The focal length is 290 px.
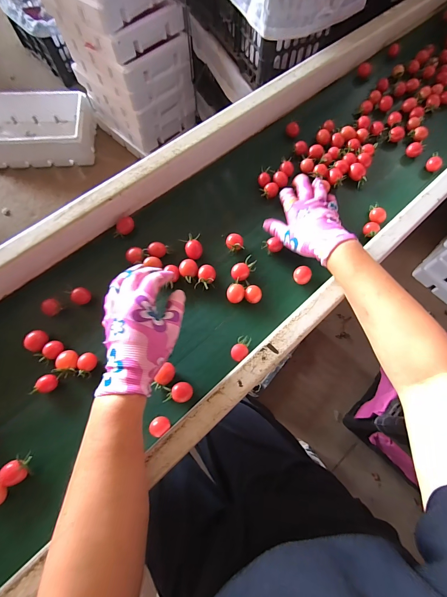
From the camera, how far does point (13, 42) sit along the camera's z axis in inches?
59.21

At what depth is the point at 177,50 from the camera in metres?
0.938

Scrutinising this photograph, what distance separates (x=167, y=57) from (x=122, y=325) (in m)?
0.991

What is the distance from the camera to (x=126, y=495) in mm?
282

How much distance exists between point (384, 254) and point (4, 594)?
0.589 metres

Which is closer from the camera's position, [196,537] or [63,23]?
[196,537]

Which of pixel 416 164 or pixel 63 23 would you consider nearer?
pixel 416 164

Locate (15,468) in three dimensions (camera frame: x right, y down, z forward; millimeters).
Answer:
(-247, 205, 362)

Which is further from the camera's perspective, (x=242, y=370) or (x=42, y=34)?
(x=42, y=34)

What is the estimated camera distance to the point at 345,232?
387mm

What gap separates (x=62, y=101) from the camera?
132.9 centimetres

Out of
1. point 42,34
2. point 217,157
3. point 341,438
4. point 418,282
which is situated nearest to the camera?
point 217,157

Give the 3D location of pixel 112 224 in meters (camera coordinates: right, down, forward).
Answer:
(-0.174, -0.117, 0.481)

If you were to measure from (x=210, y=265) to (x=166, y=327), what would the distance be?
0.529 ft

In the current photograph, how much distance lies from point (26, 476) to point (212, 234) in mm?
411

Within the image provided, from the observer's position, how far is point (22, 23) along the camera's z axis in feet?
4.054

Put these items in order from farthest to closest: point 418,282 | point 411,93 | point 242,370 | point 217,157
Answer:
point 418,282 → point 411,93 → point 217,157 → point 242,370

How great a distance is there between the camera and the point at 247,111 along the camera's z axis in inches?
20.61

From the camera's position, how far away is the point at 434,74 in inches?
24.49

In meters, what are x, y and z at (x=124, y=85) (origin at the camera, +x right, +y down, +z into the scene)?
(-0.297, -0.648, 0.930)

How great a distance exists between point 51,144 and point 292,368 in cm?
120.9

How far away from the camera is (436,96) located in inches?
22.91

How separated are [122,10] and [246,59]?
0.368 m
